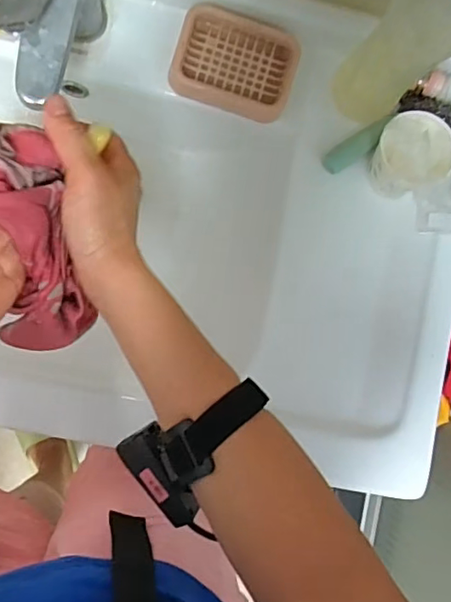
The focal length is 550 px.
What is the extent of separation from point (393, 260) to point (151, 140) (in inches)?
13.52

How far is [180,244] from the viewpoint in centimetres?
68.6

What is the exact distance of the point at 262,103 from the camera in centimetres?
57.2

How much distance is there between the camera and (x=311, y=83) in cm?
59.1

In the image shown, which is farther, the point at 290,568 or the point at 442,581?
the point at 442,581

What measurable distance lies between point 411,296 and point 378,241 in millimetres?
68

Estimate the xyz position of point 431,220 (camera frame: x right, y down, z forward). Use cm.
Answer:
(21.8, -8.5, 58.8)

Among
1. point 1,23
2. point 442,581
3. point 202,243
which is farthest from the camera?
point 442,581

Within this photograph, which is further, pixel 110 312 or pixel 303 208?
pixel 303 208

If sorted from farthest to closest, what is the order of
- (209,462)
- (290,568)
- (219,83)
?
(219,83) → (209,462) → (290,568)

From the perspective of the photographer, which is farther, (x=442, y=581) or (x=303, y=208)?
(x=442, y=581)

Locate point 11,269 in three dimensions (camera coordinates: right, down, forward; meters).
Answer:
(-0.141, -0.021, 0.362)

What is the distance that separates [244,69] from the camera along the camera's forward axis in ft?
1.873

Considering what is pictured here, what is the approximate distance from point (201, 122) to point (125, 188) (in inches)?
13.13

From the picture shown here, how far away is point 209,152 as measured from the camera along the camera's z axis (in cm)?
67.3

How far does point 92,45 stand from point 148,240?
236mm

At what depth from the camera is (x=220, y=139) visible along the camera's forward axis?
2.166 feet

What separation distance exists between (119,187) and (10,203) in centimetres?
7.0

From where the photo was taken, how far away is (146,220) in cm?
71.3

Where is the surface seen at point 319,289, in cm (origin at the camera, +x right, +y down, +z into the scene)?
(10.1, -1.3, 59.8)

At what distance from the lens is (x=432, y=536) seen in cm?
111.3

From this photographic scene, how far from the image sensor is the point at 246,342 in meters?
0.598

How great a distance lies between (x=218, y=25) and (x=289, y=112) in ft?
0.377
